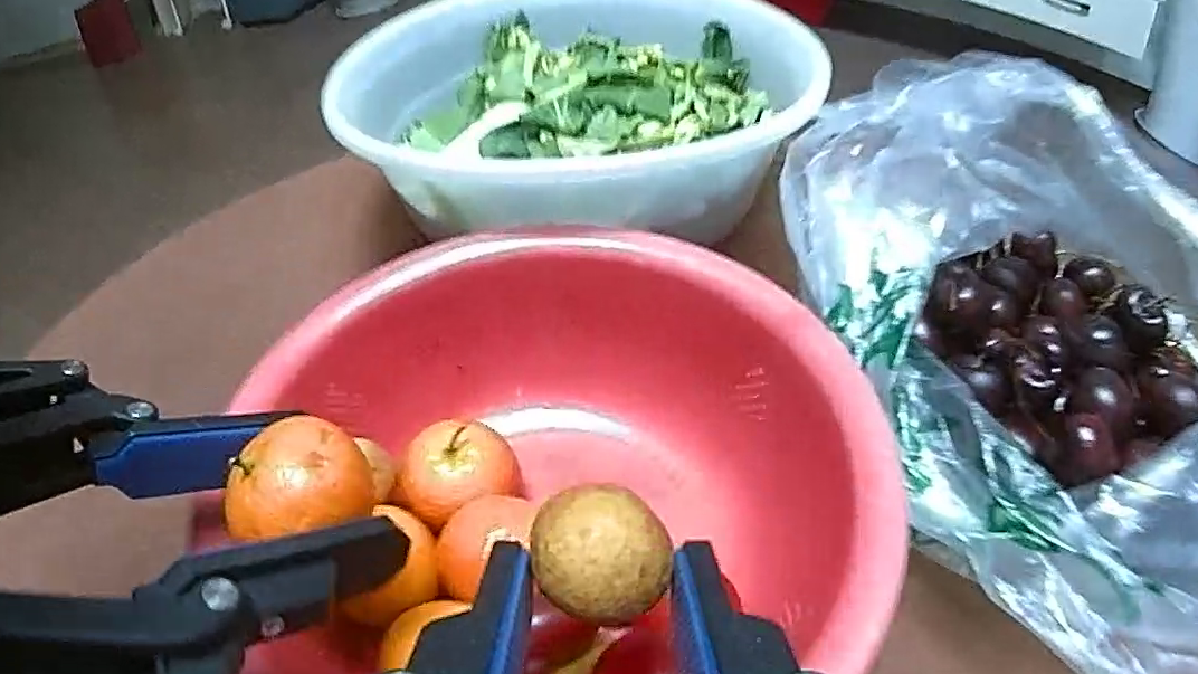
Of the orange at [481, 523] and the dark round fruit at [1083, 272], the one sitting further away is the dark round fruit.
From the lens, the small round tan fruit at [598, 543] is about 11 cm away.
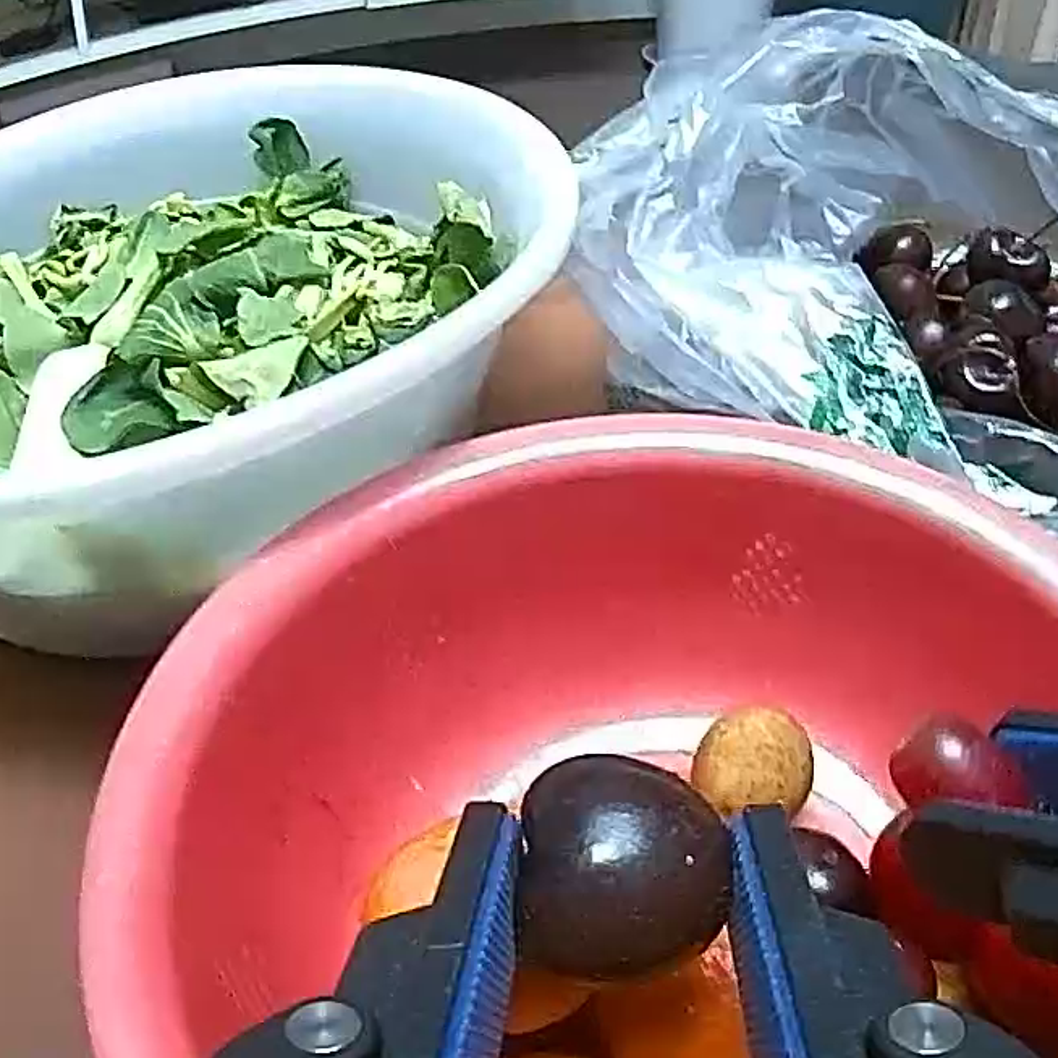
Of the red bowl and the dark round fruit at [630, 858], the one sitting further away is the red bowl.
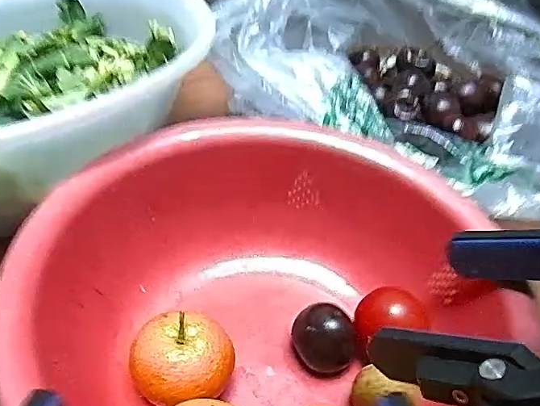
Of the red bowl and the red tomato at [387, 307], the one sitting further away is the red bowl.
